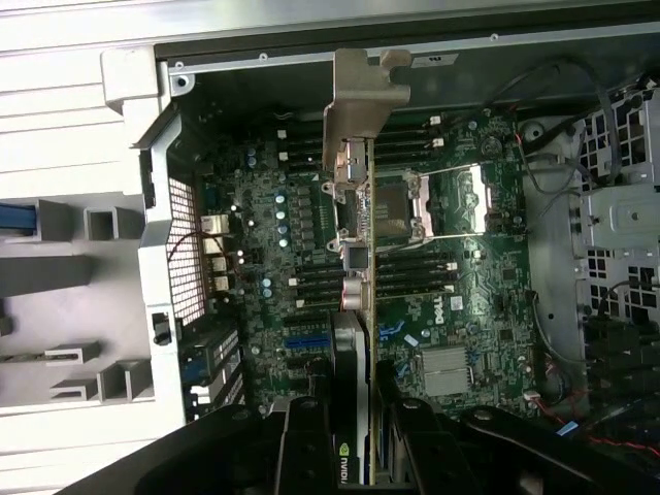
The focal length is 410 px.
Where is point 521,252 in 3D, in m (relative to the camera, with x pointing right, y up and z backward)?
(0.186, 0.000, -0.391)

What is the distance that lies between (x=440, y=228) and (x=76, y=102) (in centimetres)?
38.1

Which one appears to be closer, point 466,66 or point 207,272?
point 466,66

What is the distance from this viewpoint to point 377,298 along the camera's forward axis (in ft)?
1.276

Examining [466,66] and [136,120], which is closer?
[136,120]

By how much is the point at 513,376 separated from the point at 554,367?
4.2 centimetres

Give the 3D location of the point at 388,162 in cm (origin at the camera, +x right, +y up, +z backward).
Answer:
(5.6, 8.6, -38.6)

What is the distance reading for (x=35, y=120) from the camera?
0.402 metres

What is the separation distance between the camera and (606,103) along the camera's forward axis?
0.305m

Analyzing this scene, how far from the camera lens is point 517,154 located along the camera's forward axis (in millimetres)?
388

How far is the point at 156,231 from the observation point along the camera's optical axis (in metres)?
0.247

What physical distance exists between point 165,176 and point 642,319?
391 millimetres

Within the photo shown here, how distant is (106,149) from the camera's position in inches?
15.91

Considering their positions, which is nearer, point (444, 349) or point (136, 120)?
point (136, 120)

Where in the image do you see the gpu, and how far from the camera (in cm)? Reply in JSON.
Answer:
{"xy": [359, 339], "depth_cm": 13.9}

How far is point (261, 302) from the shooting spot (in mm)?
389

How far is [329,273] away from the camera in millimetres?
386

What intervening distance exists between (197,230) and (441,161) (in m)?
0.234
